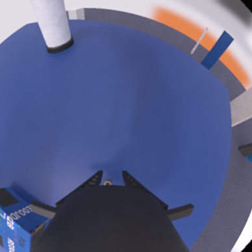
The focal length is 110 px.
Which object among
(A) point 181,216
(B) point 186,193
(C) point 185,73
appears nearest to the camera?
(A) point 181,216

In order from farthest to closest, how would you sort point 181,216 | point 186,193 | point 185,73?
1. point 185,73
2. point 186,193
3. point 181,216

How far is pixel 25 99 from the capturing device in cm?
16.7

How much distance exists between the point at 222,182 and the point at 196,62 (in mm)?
395

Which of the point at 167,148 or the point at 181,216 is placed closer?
the point at 181,216

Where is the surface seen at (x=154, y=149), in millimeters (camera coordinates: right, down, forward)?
(48, 39, 180)

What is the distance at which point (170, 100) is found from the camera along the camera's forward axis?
220mm

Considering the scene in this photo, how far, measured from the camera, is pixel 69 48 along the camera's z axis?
9.19 inches

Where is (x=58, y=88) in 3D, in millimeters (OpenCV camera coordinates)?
(-137, -78, 188)

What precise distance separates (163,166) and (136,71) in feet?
0.666

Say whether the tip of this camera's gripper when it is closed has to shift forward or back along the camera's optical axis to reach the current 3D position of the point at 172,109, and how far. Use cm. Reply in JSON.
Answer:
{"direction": "forward", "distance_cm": 7.2}

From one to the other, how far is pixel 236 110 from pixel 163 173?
2140mm

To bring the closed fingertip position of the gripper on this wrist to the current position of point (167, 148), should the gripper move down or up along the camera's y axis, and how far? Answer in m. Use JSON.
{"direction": "up", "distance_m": 0.023}

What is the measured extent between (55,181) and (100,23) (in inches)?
21.79

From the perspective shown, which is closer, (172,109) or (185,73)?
(172,109)

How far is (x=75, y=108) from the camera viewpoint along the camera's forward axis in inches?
7.09

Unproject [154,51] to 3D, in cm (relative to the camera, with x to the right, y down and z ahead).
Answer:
(9.0, -22.1, 27.5)

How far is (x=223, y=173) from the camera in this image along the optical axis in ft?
0.620

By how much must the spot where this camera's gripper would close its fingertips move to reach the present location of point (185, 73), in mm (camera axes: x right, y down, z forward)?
(196, -213, 126)

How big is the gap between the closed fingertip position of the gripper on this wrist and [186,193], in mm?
152

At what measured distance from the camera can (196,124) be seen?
0.213 m

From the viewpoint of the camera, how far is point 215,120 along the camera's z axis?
0.758 feet

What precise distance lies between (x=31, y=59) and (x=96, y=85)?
255mm

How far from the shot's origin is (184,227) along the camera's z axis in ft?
0.451

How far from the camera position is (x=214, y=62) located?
894mm

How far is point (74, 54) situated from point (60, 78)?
0.309ft
